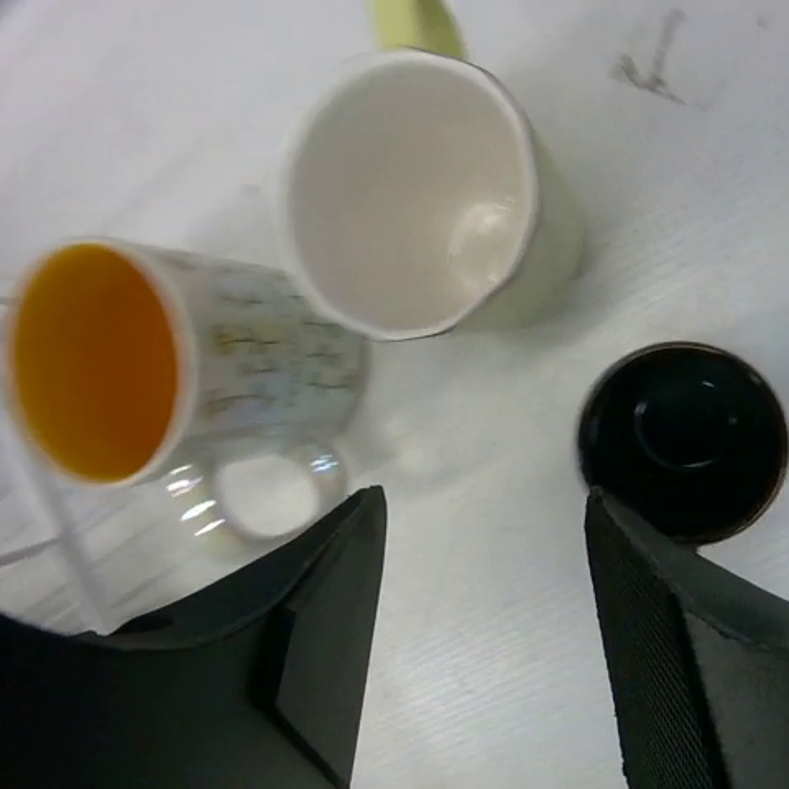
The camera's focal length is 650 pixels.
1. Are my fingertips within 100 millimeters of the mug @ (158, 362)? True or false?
false
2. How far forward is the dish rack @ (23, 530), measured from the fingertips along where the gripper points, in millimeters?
About 118 millimeters along the axis.
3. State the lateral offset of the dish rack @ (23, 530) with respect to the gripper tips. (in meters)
Estimate: 0.296 meters left.
